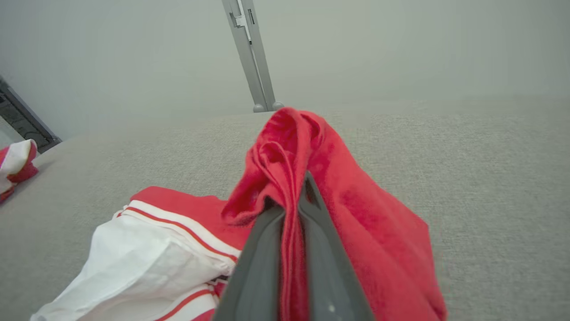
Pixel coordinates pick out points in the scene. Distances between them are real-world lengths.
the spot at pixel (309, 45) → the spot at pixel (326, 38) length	4.7 cm
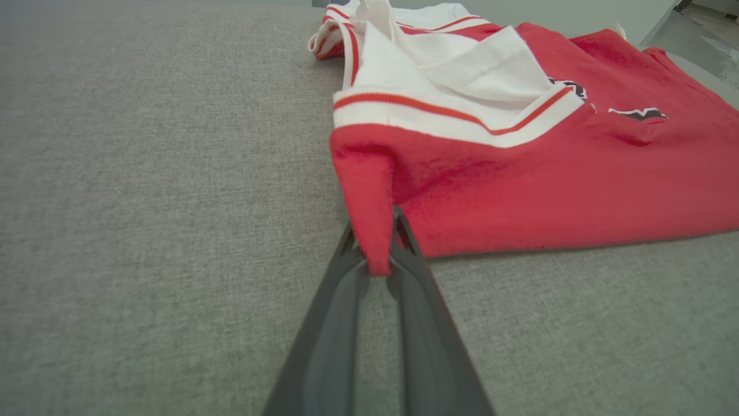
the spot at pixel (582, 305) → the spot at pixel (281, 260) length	12.4 cm
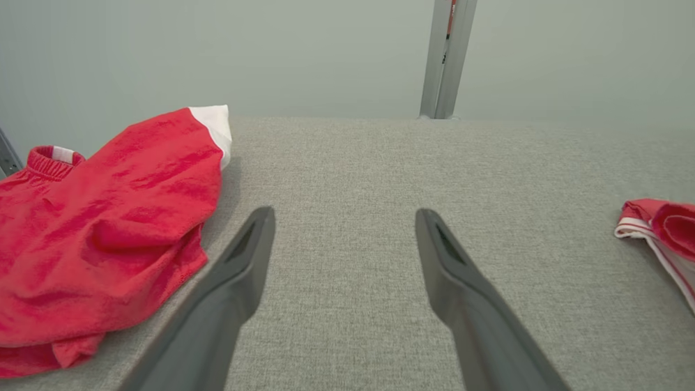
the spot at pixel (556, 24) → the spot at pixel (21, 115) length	115.8 cm
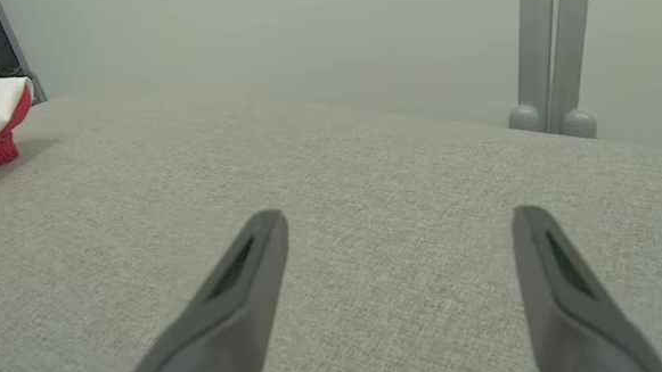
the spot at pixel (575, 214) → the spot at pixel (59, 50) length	108.6 cm
